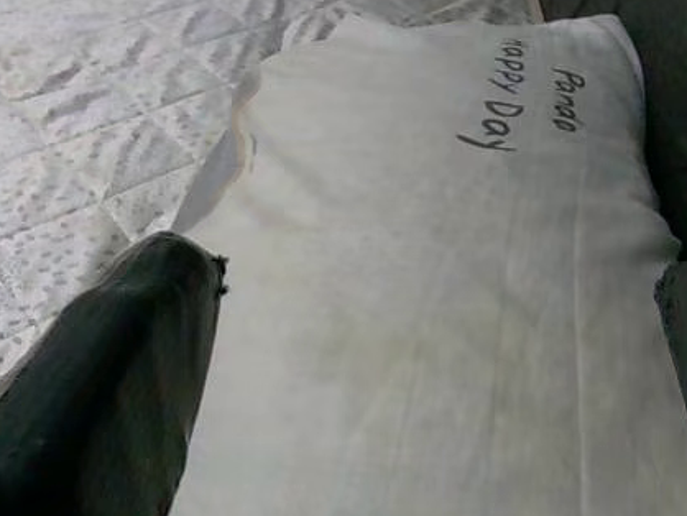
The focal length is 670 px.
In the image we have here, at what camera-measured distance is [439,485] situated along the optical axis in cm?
24.0

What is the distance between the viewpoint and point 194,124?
0.671 meters

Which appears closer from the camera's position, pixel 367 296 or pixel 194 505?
pixel 194 505

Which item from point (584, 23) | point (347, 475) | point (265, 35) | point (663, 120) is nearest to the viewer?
point (347, 475)

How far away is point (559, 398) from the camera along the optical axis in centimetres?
26.0

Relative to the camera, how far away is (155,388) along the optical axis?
0.251 ft

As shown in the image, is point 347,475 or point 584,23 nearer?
point 347,475

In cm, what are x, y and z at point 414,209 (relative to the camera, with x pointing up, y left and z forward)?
(2.4, -3.6, 32.9)

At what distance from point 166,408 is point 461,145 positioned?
0.305 metres

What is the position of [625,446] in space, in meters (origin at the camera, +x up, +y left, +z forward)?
(-0.072, -0.108, 0.250)

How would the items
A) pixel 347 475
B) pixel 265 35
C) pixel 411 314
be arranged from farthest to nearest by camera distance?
pixel 265 35
pixel 411 314
pixel 347 475

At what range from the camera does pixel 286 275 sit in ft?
1.041

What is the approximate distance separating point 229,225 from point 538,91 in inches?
8.28

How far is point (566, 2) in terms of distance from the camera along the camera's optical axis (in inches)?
28.10

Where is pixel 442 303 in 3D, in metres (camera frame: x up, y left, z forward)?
(-0.020, -0.044, 0.289)

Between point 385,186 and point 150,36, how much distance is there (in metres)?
0.552

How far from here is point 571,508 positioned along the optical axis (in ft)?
0.765

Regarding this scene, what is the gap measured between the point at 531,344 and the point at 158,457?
0.726 feet

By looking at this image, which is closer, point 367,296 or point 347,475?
point 347,475

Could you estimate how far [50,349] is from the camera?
69 mm

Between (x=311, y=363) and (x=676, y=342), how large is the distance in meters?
0.196

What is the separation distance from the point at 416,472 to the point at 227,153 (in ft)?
0.843

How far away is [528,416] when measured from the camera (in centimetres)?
25.4
